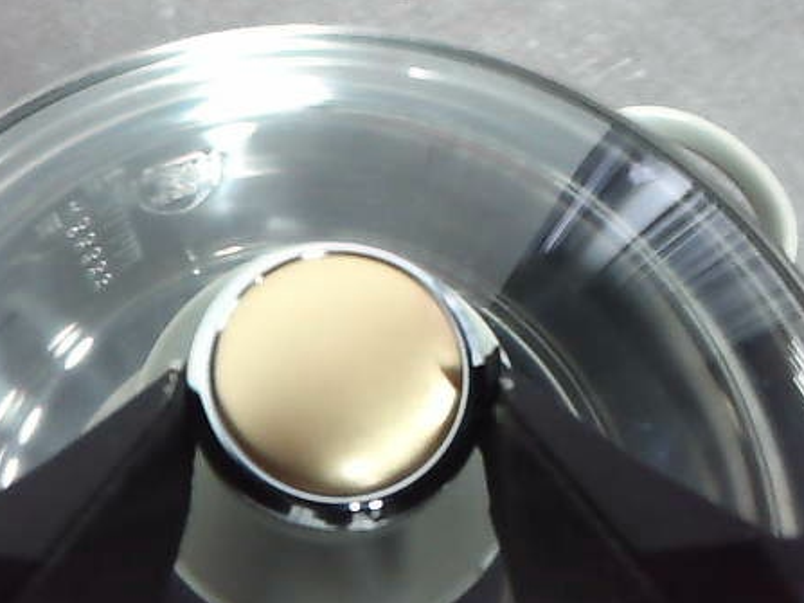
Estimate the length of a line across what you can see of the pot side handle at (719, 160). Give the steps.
True size ~ 5.4 cm
Edges: (657, 106), (798, 229)
Apparent size = sqrt((798 - 657)**2 + (229 - 106)**2) = 187 px
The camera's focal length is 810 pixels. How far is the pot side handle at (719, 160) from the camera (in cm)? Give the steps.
Depth = focal length * true size / apparent size = 810 * 5.4 / 187 = 23.4 cm
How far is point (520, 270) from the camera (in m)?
0.245
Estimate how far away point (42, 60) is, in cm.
39.9
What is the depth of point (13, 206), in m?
0.205
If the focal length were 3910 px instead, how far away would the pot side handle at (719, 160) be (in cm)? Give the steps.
Depth = focal length * true size / apparent size = 3910 * 5.4 / 187 = 112.9 cm
